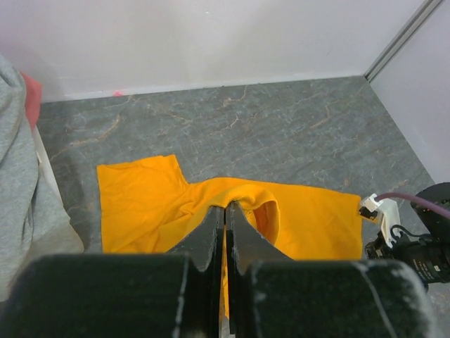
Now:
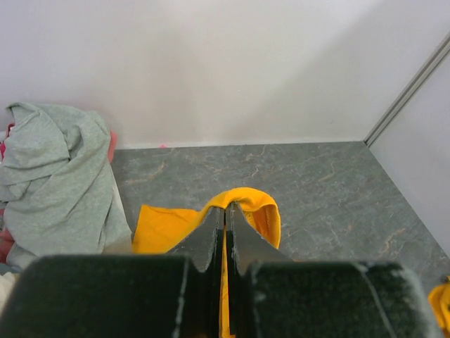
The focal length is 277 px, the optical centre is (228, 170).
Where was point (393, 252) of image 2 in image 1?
[393, 208]
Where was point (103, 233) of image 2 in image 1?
[29, 224]
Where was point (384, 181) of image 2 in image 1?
[387, 124]
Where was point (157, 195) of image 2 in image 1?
[112, 158]
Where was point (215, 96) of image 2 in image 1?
[175, 22]
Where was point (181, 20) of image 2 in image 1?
out of view
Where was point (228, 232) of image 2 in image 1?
on the gripper
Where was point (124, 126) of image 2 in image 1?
[57, 70]
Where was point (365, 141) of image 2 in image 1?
[366, 76]
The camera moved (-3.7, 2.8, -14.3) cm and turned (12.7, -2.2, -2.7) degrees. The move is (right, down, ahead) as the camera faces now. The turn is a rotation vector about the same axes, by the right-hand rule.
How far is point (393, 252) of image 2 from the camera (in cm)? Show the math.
Same point in image 1: (393, 208)
Lens distortion: small
With the camera's turn undone = (393, 208) rotated by (-12.7, 2.2, 2.7) degrees = (415, 284)
Disparity in y = 284 - 252 = 32 px
Pixels from centre = 284 - 170 = 114 px
Depth = (focal length × move down - pixels from centre × move ahead) / disparity = (277 × 2.8 - 114 × (-14.3)) / 32 = (775.6 - (-1630.2)) / 32 = 2405.8 / 32 = 75.2 cm
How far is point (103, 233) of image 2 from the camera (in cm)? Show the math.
Same point in image 1: (29, 224)
Lens distortion: small
With the camera's turn undone = (29, 224) rotated by (-12.7, 2.2, 2.7) degrees = (28, 279)
Disparity in x = 28 - 103 = -75 px
Pixels from centre = 28 - 228 = -200 px
Depth = (focal length × move right - pixels from centre × move ahead) / disparity = (277 × (-3.7) - (-200) × (-14.3)) / (-75) = (-1024.9 - 2860) / (-75) = -3884.9 / (-75) = 51.8 cm
